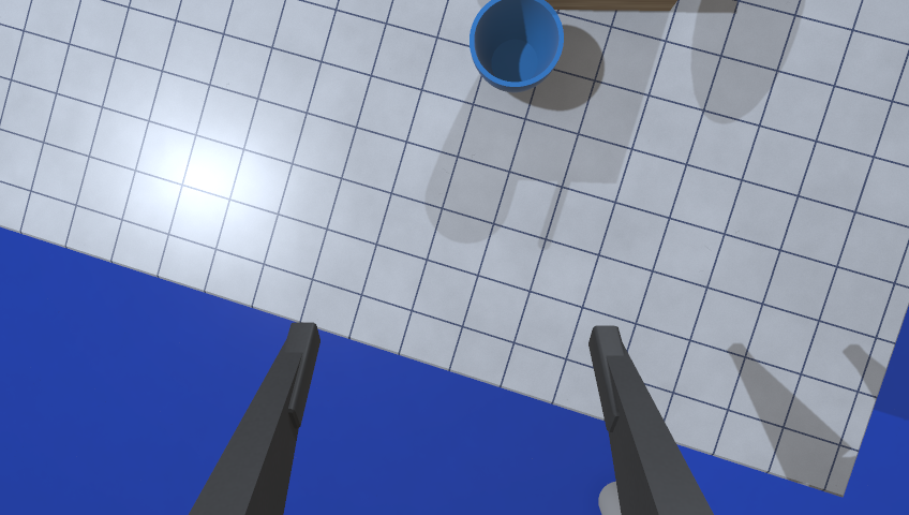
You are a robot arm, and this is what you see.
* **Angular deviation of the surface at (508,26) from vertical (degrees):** 19
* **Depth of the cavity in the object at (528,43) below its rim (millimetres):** 44
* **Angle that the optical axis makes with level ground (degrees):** 85
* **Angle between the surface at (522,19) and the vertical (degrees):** 15
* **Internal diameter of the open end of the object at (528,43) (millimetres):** 54
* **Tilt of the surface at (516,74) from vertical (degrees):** 90
